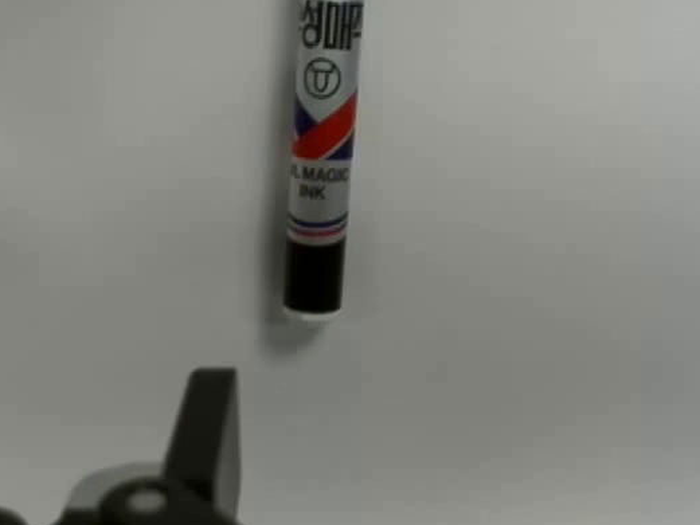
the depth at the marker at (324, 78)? approximately 24.0 centimeters
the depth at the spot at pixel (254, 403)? approximately 27.7 centimeters
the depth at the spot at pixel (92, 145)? approximately 25.2 centimeters
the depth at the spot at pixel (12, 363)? approximately 26.6 centimeters
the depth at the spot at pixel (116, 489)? approximately 11.6 centimeters
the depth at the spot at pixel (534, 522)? approximately 30.0 centimeters
